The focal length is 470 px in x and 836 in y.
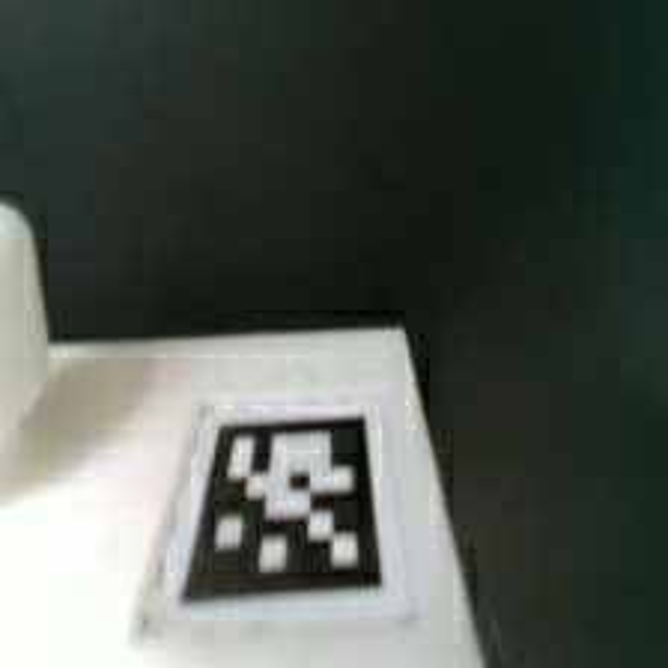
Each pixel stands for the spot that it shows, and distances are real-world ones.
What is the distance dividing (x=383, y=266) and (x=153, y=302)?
45 millimetres

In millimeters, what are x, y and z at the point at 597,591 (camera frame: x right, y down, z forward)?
(61, 35, 112)

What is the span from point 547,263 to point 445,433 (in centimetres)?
2.8

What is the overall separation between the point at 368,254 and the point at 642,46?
57mm

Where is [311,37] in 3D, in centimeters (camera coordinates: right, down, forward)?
(-0.5, -2.9, 8.5)

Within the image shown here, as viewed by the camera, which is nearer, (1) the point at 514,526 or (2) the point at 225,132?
(2) the point at 225,132

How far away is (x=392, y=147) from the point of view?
0.09m

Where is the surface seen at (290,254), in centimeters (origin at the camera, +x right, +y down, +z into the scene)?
(-0.9, -0.8, 9.2)

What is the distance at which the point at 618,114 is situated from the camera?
0.302 ft

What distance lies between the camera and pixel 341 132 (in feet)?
0.29

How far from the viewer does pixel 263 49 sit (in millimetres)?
85

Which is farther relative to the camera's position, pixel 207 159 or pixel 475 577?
pixel 475 577

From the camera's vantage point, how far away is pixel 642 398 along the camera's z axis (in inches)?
4.09

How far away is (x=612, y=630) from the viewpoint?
115 millimetres

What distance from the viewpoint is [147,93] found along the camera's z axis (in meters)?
0.08

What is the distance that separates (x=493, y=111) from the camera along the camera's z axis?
0.09 metres

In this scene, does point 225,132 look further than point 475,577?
No

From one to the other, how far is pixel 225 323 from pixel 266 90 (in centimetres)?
2.7

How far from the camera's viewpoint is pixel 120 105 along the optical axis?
84 millimetres
